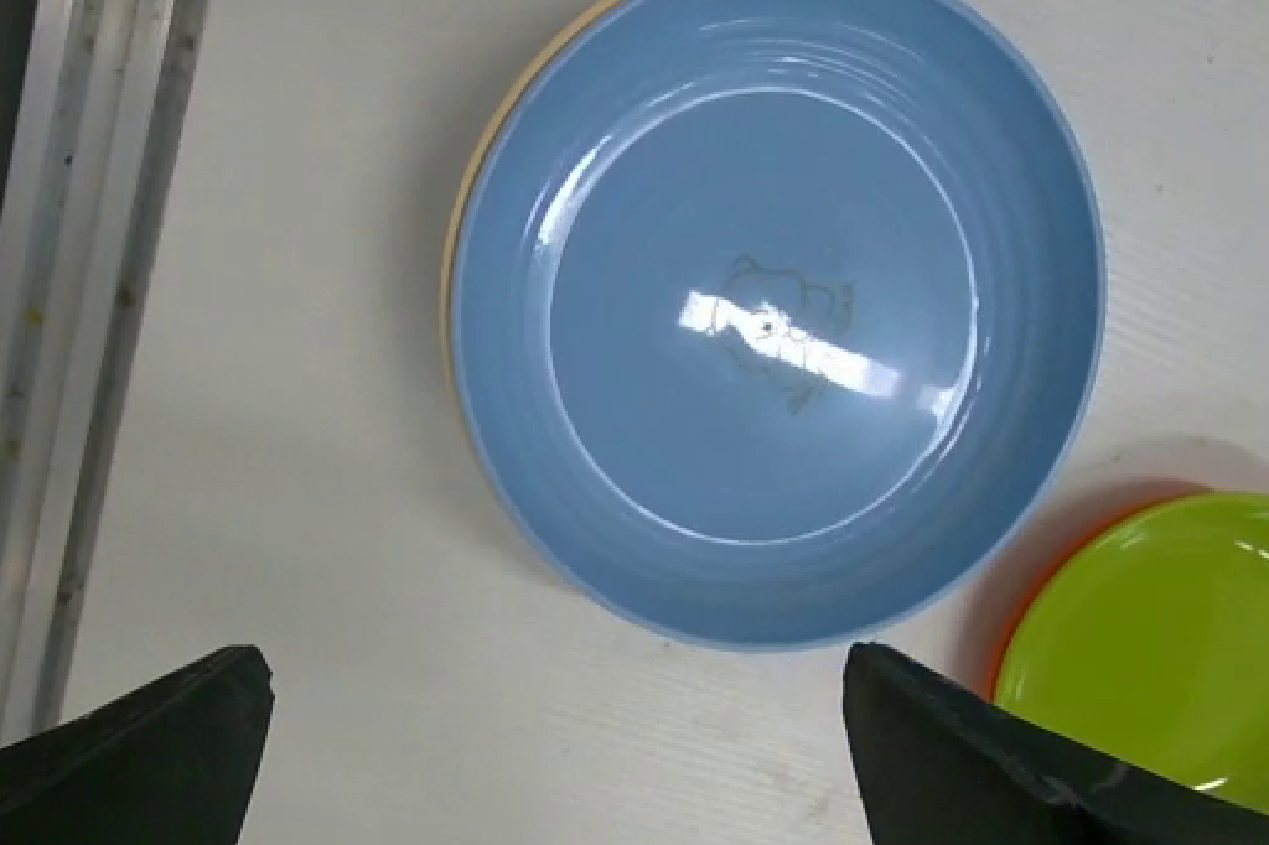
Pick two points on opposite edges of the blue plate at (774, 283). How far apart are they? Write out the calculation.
Actual size ≈ 19.6 cm
Edge pixels: (449, 302), (1104, 302)
Size in the image = 1104 − 449 = 655 px
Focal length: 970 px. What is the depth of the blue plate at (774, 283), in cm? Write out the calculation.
Depth = focal length × actual size / size in the image = 970 × 19.6 / 655 = 29.0 cm
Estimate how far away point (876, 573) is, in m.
0.318
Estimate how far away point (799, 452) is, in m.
0.318
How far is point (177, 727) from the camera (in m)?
0.119
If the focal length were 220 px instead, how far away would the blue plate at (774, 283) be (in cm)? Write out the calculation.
Depth = focal length × actual size / size in the image = 220 × 19.6 / 655 = 6.6 cm
